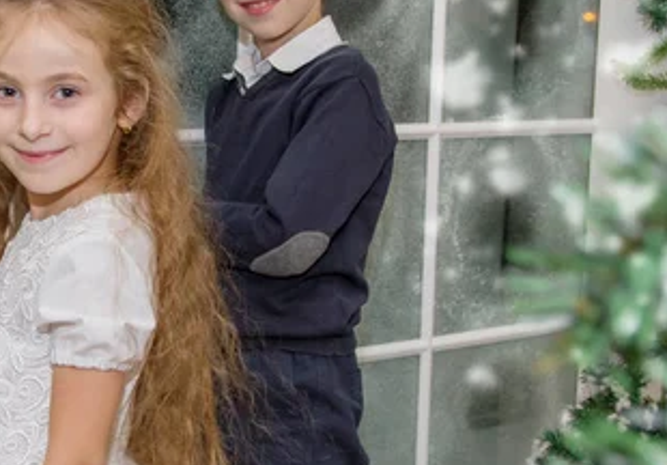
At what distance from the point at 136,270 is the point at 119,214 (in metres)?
0.07

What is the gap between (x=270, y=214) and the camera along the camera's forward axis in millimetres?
1329

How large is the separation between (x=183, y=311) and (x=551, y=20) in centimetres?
121

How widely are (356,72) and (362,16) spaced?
0.45 meters

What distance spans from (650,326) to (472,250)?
1.52 meters

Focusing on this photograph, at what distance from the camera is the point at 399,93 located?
6.27 ft

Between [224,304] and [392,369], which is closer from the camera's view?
[224,304]

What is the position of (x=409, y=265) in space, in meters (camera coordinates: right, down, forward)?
(0.14, 0.06, 1.98)

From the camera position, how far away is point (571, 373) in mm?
2251

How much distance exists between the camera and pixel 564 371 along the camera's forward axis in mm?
2231

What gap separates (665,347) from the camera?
1.82 meters

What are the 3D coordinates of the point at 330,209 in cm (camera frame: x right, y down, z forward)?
(0, -3, 135)

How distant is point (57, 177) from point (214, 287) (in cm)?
24

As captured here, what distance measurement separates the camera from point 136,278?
3.54ft

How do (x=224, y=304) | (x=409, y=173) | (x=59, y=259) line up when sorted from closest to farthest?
(x=59, y=259) < (x=224, y=304) < (x=409, y=173)

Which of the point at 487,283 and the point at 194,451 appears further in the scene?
the point at 487,283

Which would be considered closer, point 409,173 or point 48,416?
point 48,416

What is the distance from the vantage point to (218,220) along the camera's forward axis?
4.41 feet

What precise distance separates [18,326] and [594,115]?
1408mm

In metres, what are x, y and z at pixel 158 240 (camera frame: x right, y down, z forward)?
(-0.19, 0.01, 1.14)

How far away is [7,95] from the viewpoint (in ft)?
3.62

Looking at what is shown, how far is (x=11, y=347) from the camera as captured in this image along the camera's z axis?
1.12 m

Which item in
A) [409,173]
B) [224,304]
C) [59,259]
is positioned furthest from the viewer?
[409,173]
